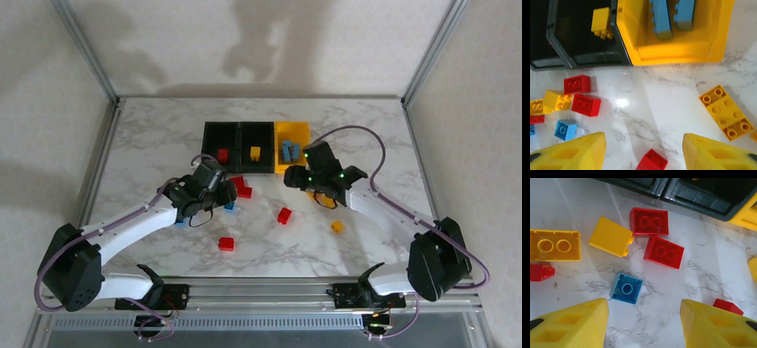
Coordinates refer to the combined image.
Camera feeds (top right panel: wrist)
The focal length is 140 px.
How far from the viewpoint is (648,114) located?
224 millimetres

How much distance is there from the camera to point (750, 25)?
0.184 metres

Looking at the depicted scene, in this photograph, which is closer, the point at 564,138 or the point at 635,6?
the point at 635,6

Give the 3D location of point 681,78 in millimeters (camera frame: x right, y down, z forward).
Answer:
(58, -11, 210)

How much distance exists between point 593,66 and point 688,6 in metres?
0.170

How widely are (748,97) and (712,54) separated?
0.248 feet

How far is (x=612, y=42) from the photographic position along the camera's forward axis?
25.9 centimetres

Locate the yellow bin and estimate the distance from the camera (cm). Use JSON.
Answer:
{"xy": [671, 51], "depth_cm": 17.9}

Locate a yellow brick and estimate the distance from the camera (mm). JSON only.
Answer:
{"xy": [600, 21], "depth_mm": 234}

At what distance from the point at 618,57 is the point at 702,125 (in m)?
0.156

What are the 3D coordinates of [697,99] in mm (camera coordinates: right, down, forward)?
(77, 20, 199)

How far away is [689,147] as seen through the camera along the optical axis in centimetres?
8.0

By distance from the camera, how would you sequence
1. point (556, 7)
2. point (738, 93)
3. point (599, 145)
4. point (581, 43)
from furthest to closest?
point (581, 43) → point (556, 7) → point (738, 93) → point (599, 145)

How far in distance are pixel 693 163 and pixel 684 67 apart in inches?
6.19

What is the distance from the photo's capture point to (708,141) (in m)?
0.077

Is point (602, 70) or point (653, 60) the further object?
point (602, 70)

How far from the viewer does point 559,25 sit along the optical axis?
8.52 inches

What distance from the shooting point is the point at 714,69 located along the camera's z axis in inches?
7.67

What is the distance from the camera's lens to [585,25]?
264mm

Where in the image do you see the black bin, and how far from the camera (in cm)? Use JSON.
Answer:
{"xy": [594, 58], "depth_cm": 22.9}
